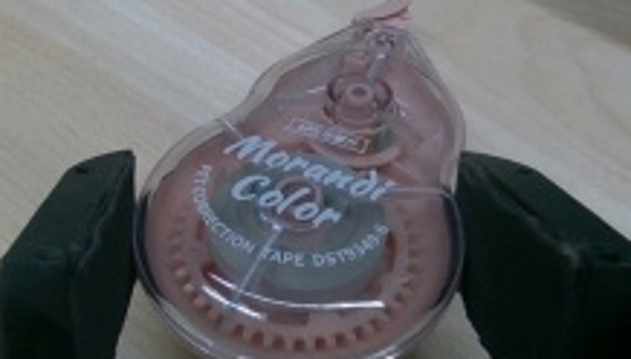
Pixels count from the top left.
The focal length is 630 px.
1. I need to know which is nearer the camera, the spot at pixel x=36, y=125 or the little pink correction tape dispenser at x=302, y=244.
little pink correction tape dispenser at x=302, y=244
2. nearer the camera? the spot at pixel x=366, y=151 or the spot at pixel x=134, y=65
spot at pixel x=366, y=151
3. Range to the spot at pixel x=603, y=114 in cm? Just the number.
15.1
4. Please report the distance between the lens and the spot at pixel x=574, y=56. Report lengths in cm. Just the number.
15.8
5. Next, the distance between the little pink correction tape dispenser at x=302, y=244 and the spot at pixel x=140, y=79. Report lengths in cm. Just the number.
7.8
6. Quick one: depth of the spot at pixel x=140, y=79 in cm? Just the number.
14.6
